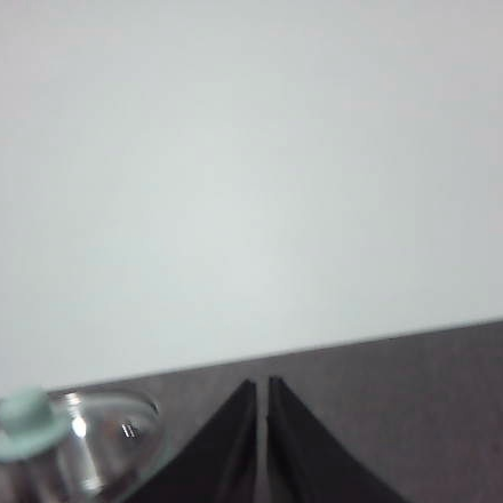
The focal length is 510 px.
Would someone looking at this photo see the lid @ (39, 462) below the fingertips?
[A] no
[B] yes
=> B
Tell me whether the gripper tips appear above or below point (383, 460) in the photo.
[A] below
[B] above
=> B
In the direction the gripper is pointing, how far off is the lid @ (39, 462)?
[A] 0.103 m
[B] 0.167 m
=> B
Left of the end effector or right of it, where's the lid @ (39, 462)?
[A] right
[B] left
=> B
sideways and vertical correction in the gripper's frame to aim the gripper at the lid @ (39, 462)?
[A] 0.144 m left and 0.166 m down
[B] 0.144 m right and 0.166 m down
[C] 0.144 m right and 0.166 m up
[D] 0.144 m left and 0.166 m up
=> A
